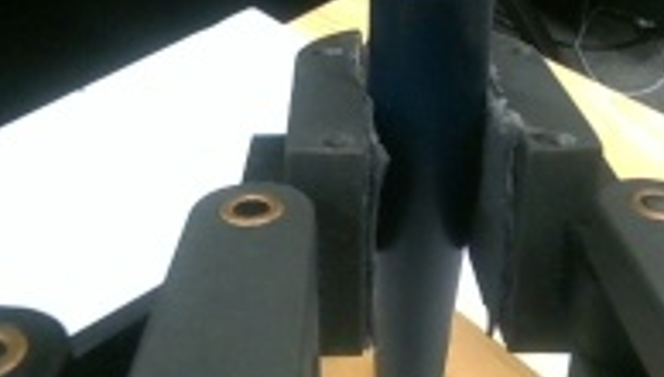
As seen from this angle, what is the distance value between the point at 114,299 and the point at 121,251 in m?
0.03

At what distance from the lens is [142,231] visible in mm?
353

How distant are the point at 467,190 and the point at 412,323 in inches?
0.95

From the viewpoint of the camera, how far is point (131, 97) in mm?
431

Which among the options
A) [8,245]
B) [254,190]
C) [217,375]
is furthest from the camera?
[8,245]

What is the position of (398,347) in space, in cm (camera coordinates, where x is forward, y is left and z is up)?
(11.5, -1.0, -2.4)

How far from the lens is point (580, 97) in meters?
0.41

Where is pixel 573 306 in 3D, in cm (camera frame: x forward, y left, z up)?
(8.3, -2.7, -1.3)

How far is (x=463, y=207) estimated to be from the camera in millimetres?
98

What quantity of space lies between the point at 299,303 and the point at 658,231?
3.4 cm

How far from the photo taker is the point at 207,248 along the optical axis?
69 millimetres

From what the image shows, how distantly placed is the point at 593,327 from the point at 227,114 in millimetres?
346

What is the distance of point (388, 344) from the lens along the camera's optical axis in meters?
0.12

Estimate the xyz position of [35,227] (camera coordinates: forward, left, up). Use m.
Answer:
(0.363, 0.141, -0.018)

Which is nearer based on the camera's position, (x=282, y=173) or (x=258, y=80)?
(x=282, y=173)

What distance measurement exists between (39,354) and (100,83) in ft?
1.33

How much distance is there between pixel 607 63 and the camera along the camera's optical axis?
149.9 cm

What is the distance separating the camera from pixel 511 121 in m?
0.09

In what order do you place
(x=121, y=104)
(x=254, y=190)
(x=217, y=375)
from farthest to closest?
(x=121, y=104) → (x=254, y=190) → (x=217, y=375)

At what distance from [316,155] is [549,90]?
0.03 meters

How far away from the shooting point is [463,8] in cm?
8.2

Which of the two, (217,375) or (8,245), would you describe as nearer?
(217,375)

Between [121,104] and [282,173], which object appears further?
[121,104]
